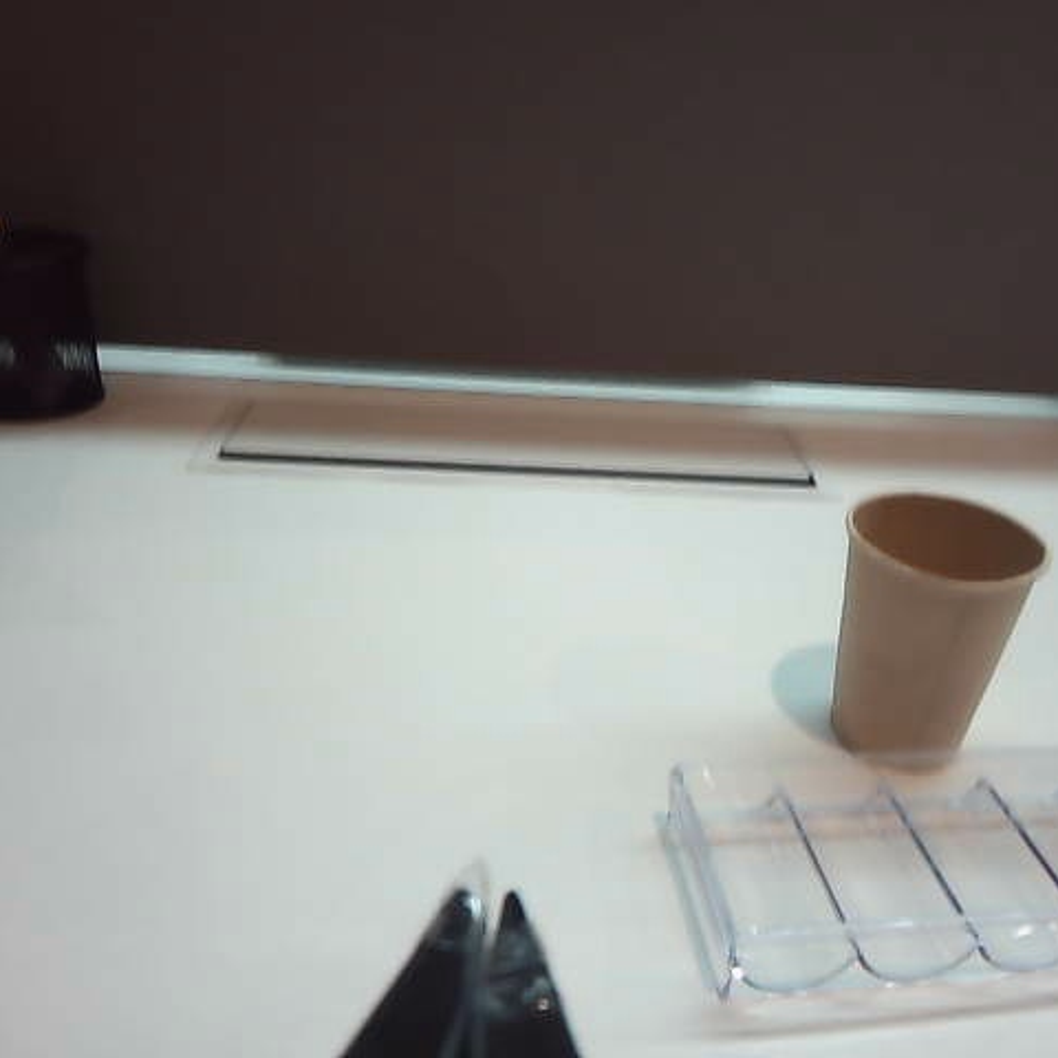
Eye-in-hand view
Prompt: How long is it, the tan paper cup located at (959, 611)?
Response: Approximately 10.3 cm

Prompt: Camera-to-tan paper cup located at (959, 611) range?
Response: Approximately 35.1 cm

